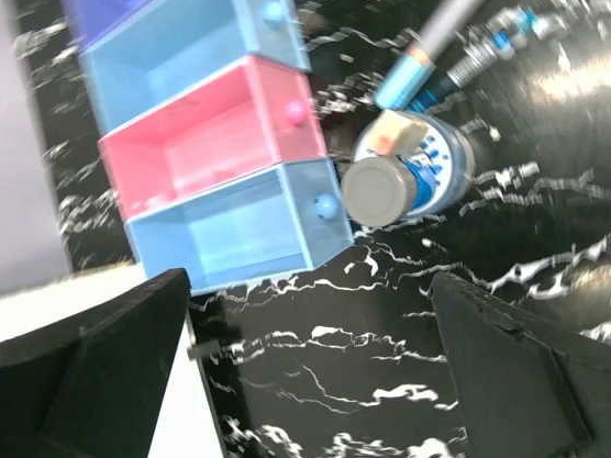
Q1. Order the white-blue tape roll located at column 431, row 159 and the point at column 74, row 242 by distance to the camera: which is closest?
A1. the white-blue tape roll located at column 431, row 159

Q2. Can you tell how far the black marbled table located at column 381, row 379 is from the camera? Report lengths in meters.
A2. 0.353 m

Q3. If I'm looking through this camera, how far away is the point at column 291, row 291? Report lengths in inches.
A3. 15.2 in

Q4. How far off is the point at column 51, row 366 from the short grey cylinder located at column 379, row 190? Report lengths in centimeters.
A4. 14.8 cm

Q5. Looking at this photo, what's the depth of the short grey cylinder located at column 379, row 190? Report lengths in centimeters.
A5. 19.4 cm

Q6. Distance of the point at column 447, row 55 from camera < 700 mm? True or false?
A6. true

